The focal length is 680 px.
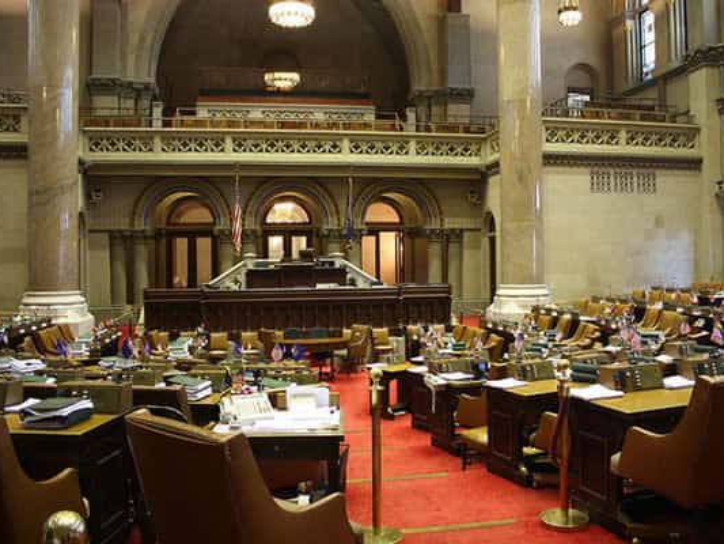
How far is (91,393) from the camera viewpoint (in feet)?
13.6

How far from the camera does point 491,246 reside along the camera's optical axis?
2006 cm

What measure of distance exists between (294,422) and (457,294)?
54.9 feet

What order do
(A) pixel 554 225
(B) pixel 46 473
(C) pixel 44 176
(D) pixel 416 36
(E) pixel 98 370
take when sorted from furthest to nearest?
(D) pixel 416 36 → (A) pixel 554 225 → (C) pixel 44 176 → (E) pixel 98 370 → (B) pixel 46 473

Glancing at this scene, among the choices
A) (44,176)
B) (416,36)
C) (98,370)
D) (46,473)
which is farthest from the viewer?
(416,36)

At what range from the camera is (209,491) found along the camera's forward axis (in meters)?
2.35

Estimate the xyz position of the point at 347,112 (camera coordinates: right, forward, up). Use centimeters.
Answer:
(-50, 2302, 541)

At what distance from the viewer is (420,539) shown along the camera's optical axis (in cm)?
443

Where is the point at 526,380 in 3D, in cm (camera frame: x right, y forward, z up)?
(141, 577, -92)

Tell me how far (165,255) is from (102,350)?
519 inches

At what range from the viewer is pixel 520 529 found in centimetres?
455

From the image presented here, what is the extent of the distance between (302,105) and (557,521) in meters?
20.1

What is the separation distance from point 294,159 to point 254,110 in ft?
18.4

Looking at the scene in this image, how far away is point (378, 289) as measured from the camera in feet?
47.8

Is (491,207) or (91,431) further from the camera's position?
(491,207)

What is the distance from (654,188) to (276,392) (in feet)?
54.7

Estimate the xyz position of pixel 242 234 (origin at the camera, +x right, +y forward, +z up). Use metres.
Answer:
(-3.39, 19.36, 1.06)

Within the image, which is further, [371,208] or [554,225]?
[371,208]

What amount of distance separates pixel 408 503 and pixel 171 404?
2004 mm

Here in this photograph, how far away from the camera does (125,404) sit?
4128 mm

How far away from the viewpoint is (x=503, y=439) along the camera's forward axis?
18.5 ft

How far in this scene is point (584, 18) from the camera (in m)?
24.9
